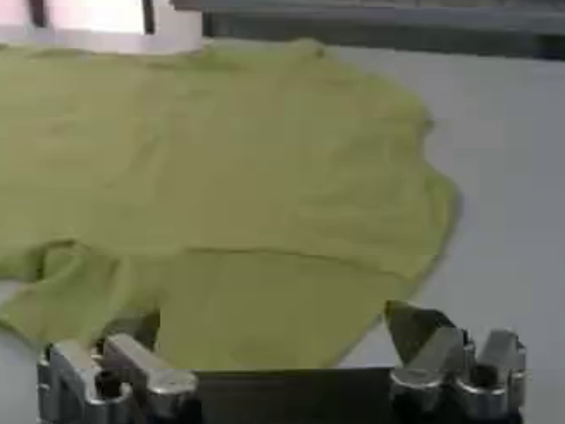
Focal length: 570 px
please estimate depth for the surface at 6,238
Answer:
0.342 metres.
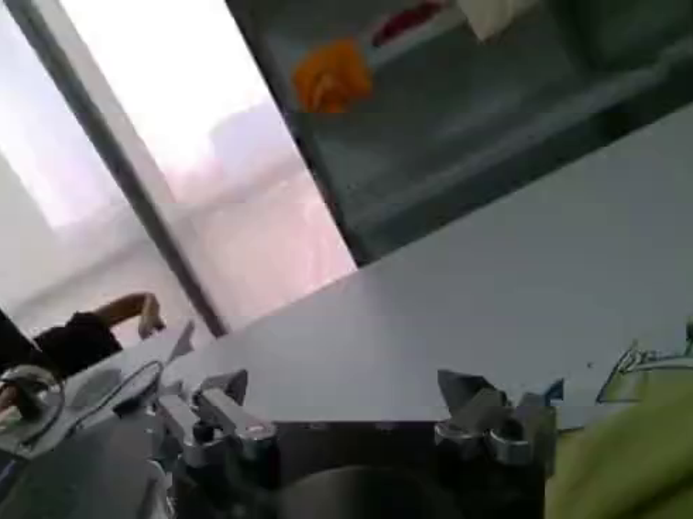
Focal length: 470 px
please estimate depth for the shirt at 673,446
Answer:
0.267 metres.
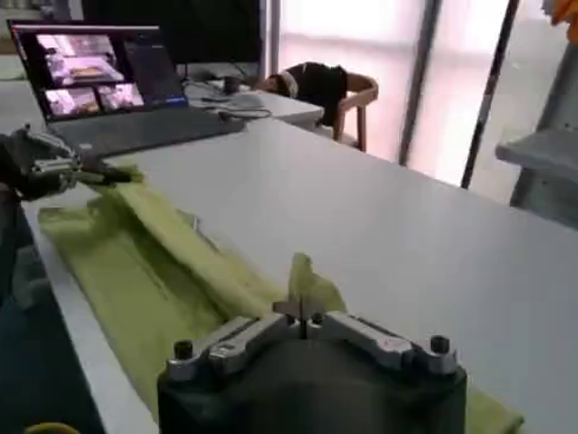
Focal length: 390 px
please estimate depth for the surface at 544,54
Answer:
1.331 metres.
